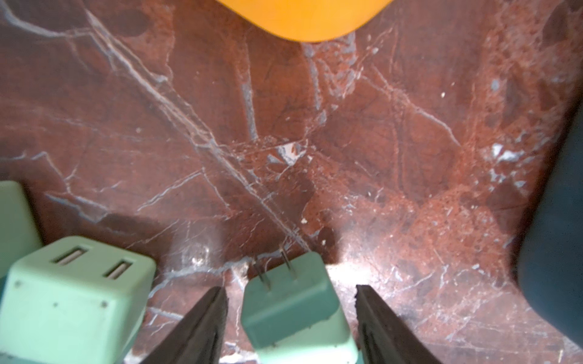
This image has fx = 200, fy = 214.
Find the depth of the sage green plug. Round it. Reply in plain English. Depth: 8 cm.
